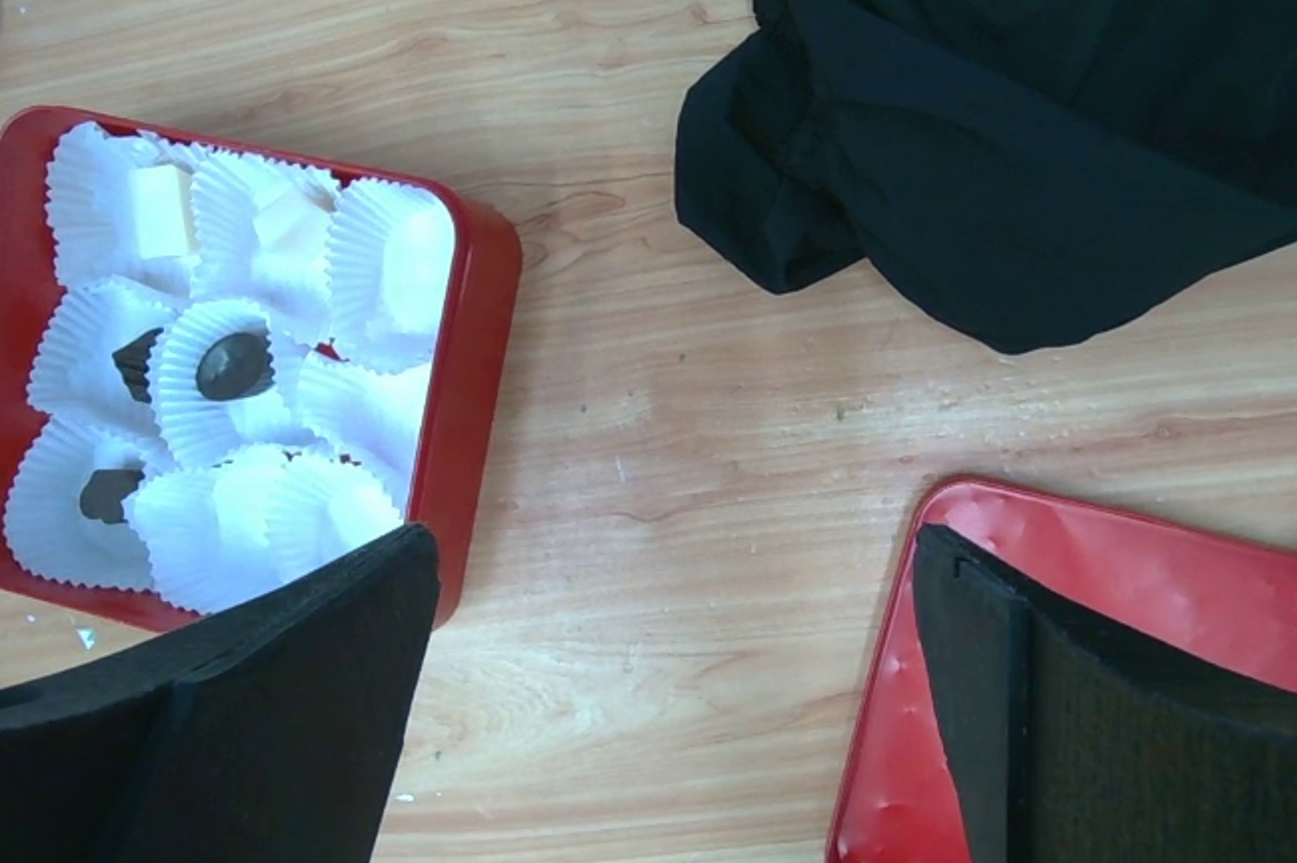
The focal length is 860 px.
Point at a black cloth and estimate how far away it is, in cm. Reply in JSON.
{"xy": [1042, 128], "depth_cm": 25.0}
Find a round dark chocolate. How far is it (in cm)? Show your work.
Pixel: (236, 368)
Edge pixels: (196, 372), (271, 360)
Size in pixels = √((271 - 196)² + (372 - 360)²) = 76 px
True size ≈ 3.0 cm
Distance = focal length · true size / size in pixels = 860 · 3.0 / 76 = 33.9 cm
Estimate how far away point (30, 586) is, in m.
0.334
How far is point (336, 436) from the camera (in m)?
0.341
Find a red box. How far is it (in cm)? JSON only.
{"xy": [18, 266], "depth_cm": 32.9}
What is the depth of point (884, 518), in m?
0.342
